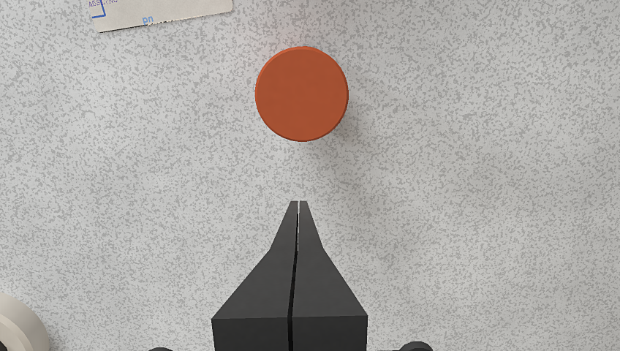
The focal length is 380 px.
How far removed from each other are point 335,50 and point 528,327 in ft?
0.871

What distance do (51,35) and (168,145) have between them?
0.094 m

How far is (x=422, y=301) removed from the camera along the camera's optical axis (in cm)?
29.5

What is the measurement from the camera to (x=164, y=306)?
29.7 cm

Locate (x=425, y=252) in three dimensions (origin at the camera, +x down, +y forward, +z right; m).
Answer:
(0.058, 0.281, 0.086)

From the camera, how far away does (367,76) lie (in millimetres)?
239

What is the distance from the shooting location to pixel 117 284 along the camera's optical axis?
291 millimetres

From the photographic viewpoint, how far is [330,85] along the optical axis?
0.529 feet

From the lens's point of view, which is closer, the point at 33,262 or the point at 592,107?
the point at 592,107

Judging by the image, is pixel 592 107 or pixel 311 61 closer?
pixel 311 61

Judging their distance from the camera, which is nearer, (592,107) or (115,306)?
(592,107)

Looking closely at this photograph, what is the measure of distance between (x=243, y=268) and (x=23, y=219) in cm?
16.3

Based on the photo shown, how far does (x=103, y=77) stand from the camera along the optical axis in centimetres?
24.0

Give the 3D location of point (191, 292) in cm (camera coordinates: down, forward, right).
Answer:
(9.1, 29.3, -9.3)

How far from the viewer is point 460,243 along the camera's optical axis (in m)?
0.278

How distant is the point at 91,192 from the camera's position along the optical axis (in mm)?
266

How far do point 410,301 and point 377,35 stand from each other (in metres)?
0.200
